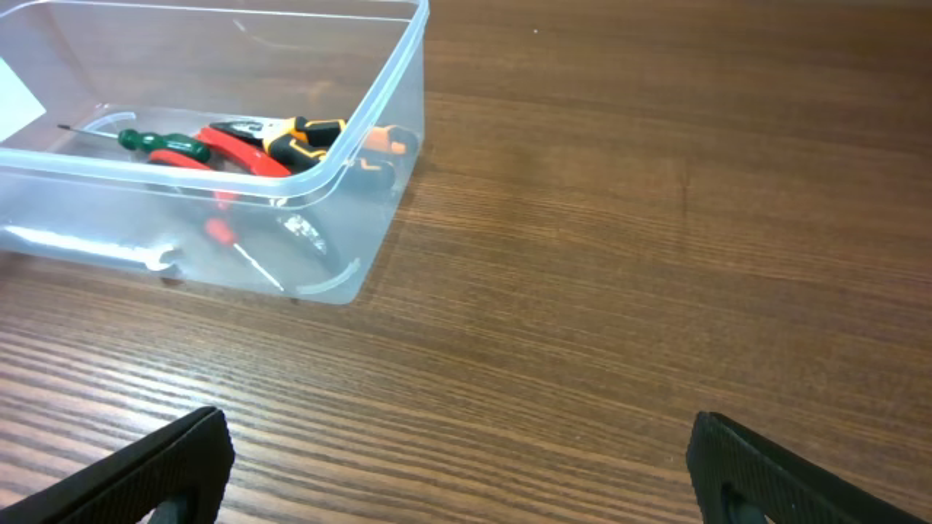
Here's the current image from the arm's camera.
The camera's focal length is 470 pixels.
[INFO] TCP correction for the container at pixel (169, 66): left by 228 mm, up by 58 mm
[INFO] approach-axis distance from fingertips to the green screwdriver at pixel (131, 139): 279 mm
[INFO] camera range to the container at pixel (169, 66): 362 mm
